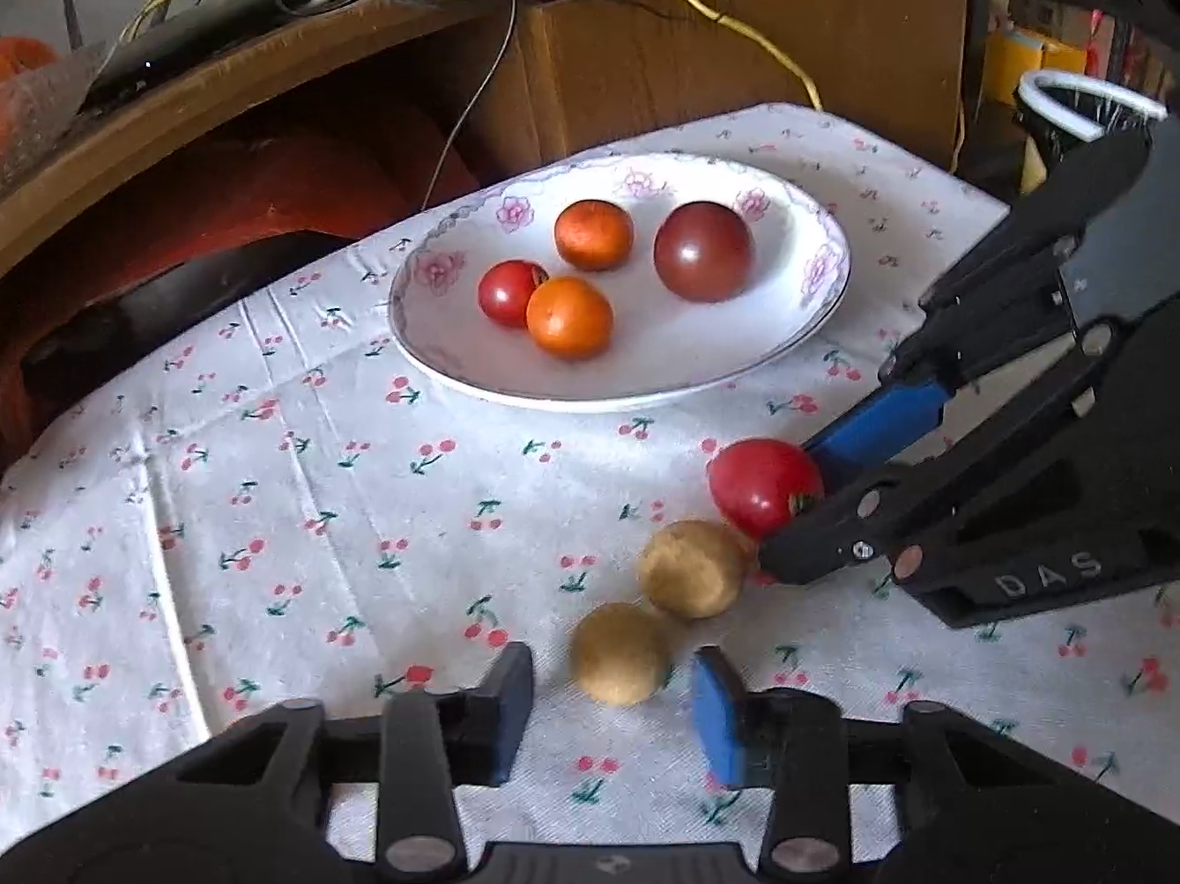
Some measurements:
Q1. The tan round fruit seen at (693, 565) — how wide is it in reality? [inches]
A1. Close to 1.1 in.

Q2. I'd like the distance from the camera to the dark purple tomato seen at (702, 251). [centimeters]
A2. That's 23.3 cm.

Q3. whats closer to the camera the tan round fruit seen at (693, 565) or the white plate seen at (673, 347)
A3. The tan round fruit, I think.

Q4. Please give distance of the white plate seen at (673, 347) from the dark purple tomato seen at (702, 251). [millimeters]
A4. That's roughly 39 mm.

